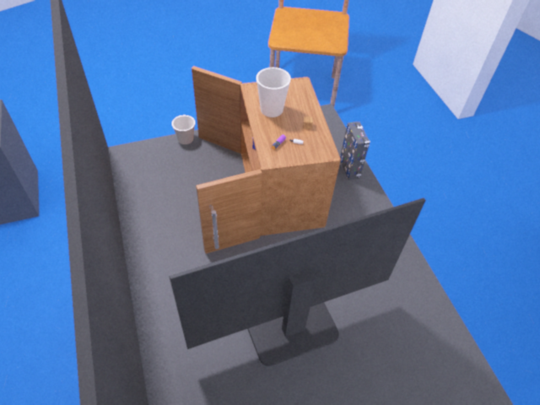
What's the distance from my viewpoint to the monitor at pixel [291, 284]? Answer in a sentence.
It's about 3.4 feet away.
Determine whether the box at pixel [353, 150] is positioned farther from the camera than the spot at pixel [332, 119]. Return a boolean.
False
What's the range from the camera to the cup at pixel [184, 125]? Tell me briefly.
Roughly 5.5 feet.
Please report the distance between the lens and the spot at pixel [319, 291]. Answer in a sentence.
The camera is 3.8 feet from the spot at pixel [319, 291].
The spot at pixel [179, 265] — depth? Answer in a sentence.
The depth is 4.5 feet.
